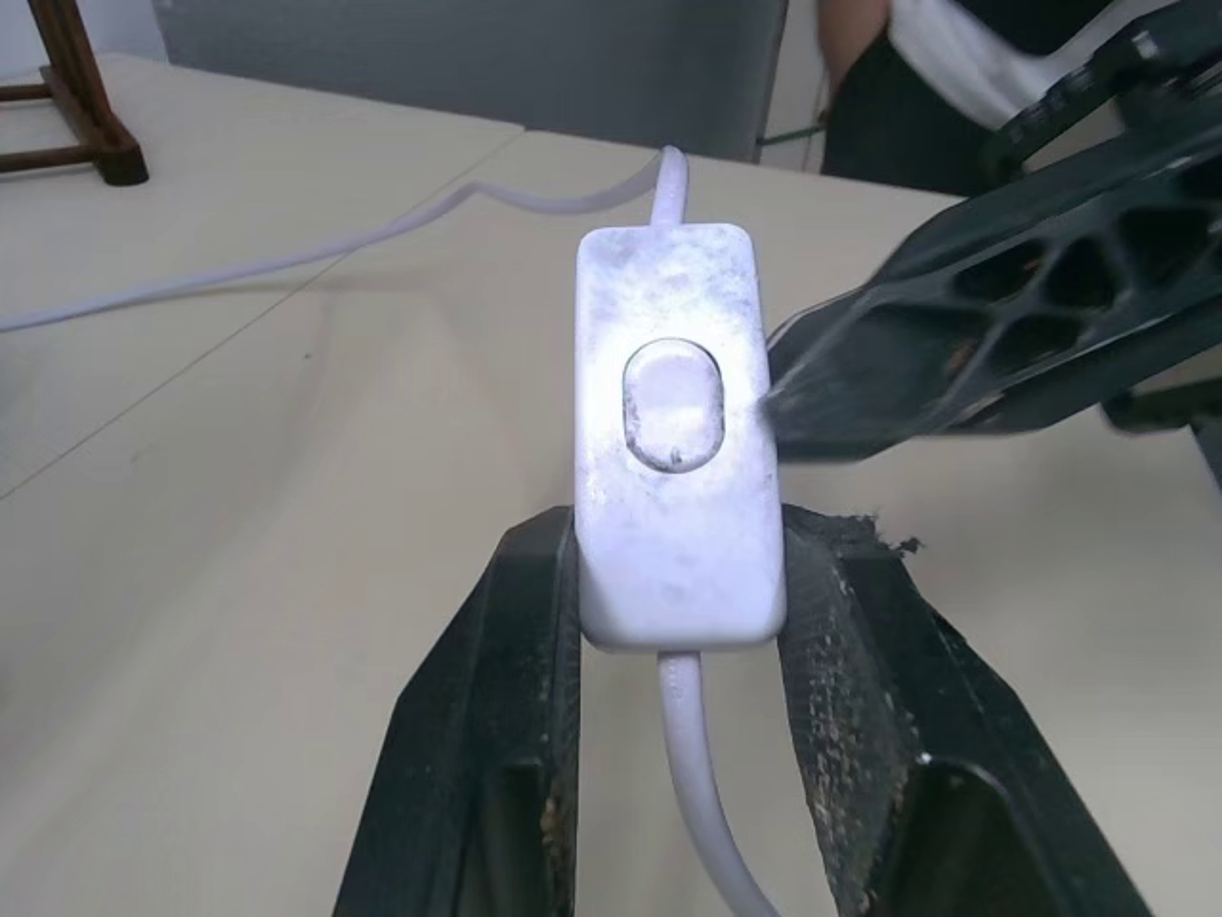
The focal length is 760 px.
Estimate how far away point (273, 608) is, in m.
0.21
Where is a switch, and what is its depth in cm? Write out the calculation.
Pixel: (680, 430)
Edge pixels: (623, 405), (722, 405)
Size in the image = 722 - 623 = 99 px
Real size ≈ 1.2 cm
Distance = focal length * real size / size in the image = 760 * 1.2 / 99 = 9.2 cm
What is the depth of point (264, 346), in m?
0.32
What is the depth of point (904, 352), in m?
0.09
